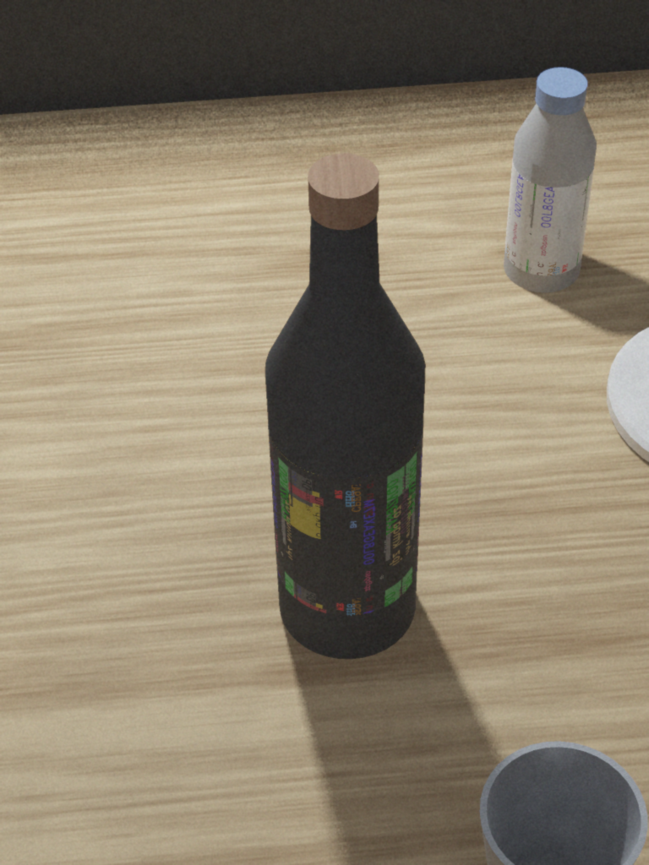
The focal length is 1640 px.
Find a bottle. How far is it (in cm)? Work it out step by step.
Position in the image: (550, 186)
Edges: (512, 175), (590, 184)
Apparent size = sqrt((590 - 512)^2 + (184 - 175)^2) = 79 px
True size ≈ 4.9 cm
Distance = focal length * true size / apparent size = 1640 * 4.9 / 79 = 101.7 cm
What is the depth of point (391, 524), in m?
0.813
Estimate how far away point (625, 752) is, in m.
0.846
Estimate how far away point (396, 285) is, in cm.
108.5
